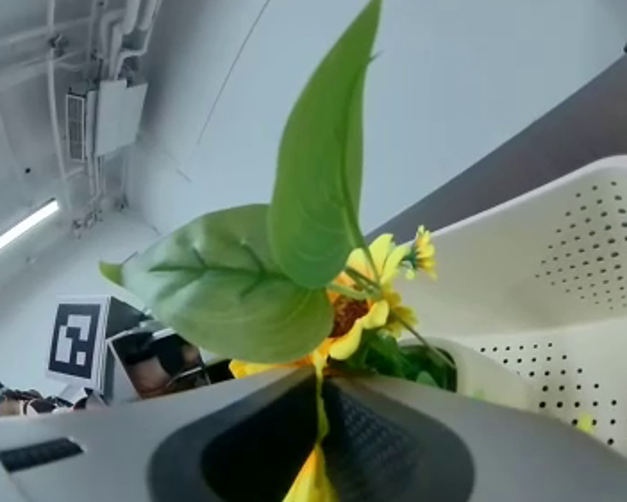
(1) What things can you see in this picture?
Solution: Yellow flowers, green leaves, a white perforated basket, a marker board, a ceiling light, pipes and the gripper
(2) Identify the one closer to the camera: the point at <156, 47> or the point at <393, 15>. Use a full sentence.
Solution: Out of the point at <156, 47> and the point at <393, 15>, closest to the camera is the point at <393, 15>.
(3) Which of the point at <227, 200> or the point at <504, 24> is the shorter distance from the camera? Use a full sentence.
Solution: Comparing the point at <227, 200> with the point at <504, 24>, the nearer to the camera is the point at <504, 24>.
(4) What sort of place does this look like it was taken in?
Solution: An indoor room with exposed ceiling pipes
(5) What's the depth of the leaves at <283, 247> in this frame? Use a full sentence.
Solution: The image puts the leaves at <283, 247> at a depth of 0.3 ft.
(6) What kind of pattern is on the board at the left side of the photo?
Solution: A blocky black and white square marker
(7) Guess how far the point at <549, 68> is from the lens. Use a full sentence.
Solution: From where the picture was taken, the point at <549, 68> is about 3.1 ft away.
